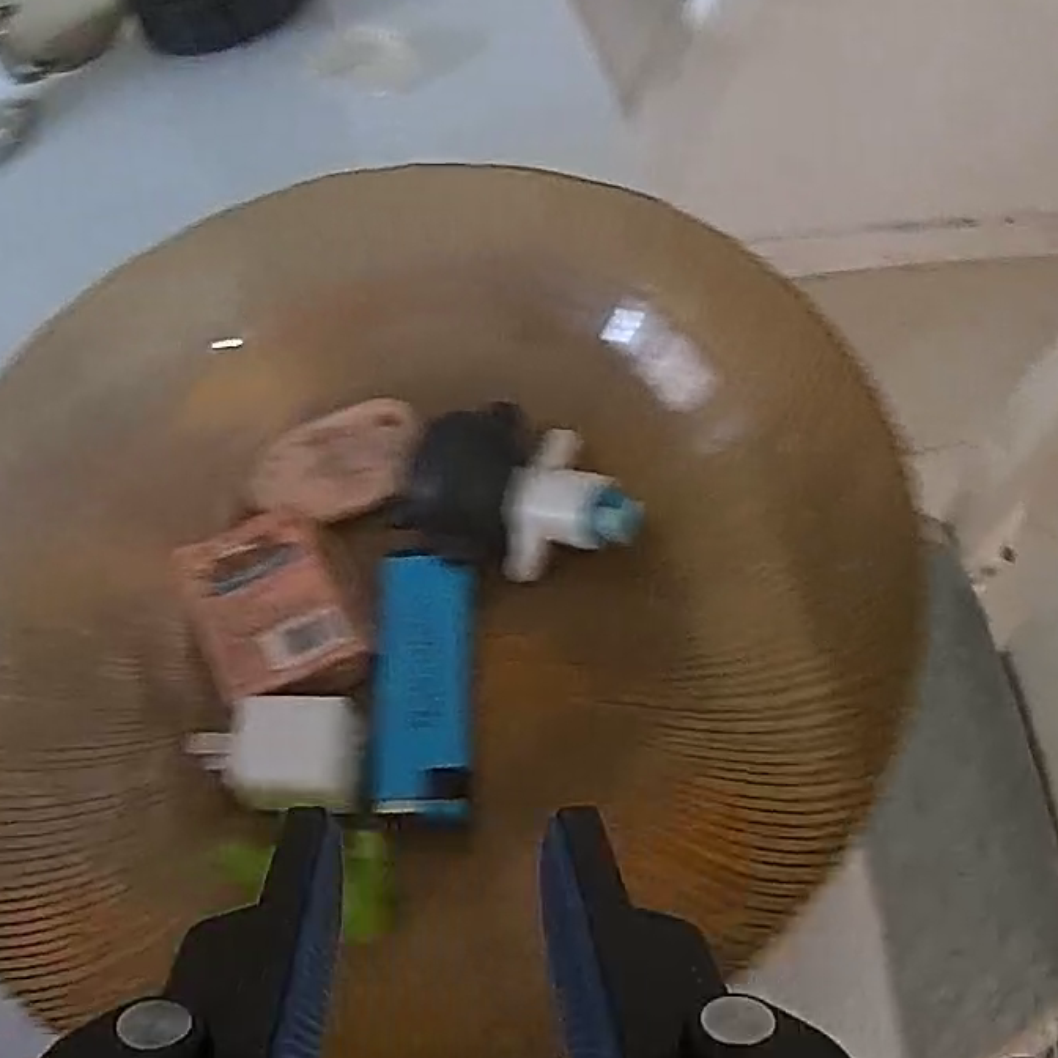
(1) If you ran np.fliplr on the photo, which side would the green dinosaur appear on, left or right?
Solution: Right
(2) In a top-to-bottom list of what's in the photo, would the green dinosaur be placed after the blue lighter?
Solution: Yes
